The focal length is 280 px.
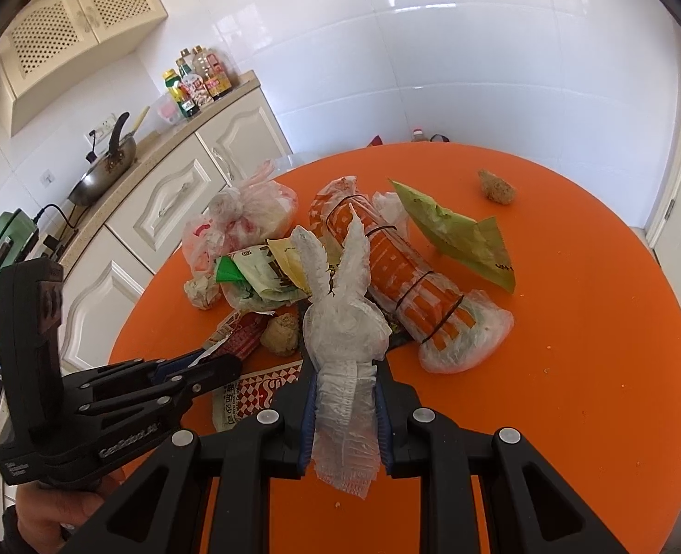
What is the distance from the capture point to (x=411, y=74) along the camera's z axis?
2.620ft

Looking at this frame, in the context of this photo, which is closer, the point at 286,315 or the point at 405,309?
the point at 405,309

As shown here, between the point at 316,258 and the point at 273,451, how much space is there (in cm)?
8.2

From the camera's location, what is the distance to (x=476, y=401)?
13.0 cm

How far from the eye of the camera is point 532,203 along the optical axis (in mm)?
197

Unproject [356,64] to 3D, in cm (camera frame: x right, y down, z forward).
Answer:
(5.7, -77.2, 82.3)

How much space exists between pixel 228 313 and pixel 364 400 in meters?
0.17

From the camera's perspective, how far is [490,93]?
74.4 cm

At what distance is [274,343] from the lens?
0.18m

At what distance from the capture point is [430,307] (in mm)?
142

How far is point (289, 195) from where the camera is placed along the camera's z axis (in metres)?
0.26

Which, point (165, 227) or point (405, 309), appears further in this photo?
point (165, 227)

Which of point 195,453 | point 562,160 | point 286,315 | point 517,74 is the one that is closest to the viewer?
point 195,453

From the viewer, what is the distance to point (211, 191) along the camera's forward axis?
84.7 cm

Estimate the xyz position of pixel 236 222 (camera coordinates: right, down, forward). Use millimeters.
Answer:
(-88, -47, 228)

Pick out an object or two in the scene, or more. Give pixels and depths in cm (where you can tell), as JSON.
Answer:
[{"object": "yellow-green packet", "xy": [460, 234], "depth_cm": 13.1}, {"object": "crumpled clear plastic bag", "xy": [344, 326]}]

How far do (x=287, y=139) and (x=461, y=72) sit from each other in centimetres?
80.1

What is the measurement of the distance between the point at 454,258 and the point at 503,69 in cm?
96.3
